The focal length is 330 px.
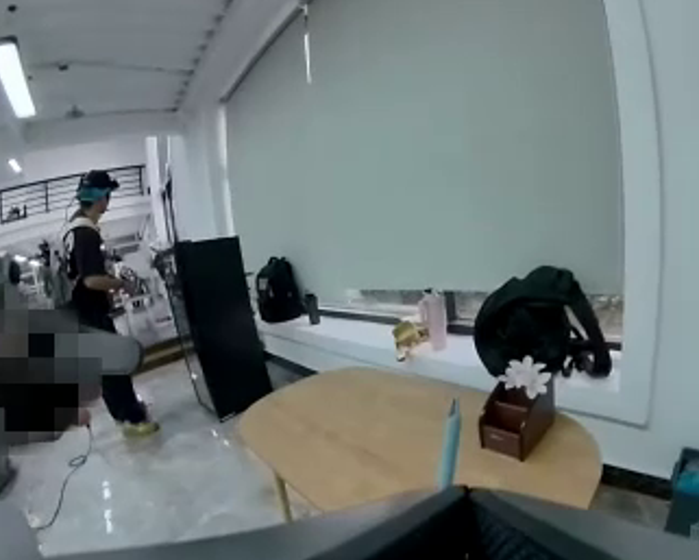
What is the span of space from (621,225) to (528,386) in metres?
0.692

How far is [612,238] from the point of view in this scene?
0.826 metres

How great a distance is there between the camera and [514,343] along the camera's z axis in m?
0.914

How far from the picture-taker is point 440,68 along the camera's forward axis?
127.6 cm

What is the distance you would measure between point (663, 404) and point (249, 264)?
342.2 centimetres

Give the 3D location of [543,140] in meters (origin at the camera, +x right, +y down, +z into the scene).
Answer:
(0.628, -0.513, 0.977)

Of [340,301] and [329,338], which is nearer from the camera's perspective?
[329,338]

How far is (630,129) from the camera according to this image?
588 millimetres

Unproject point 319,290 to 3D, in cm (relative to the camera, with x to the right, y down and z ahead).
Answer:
(-21.4, 7.4, 239.3)

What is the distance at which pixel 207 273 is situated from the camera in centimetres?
199.0

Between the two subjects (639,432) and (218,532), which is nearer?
(639,432)

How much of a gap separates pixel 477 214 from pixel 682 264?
80.4 centimetres

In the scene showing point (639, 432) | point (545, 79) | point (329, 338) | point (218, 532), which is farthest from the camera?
point (329, 338)

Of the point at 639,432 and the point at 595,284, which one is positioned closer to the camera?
the point at 639,432

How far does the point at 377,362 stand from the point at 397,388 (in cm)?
68.7

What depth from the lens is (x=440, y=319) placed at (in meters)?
1.348

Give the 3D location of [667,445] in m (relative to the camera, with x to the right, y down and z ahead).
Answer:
(0.859, 0.458, 0.551)

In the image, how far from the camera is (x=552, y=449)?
0.493m

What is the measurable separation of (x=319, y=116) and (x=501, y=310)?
5.587 ft

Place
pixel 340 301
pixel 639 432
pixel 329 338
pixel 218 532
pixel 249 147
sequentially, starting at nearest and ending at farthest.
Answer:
pixel 639 432, pixel 218 532, pixel 329 338, pixel 340 301, pixel 249 147

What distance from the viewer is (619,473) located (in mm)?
700

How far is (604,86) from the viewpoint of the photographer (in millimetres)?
775

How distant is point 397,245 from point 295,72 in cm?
150.3
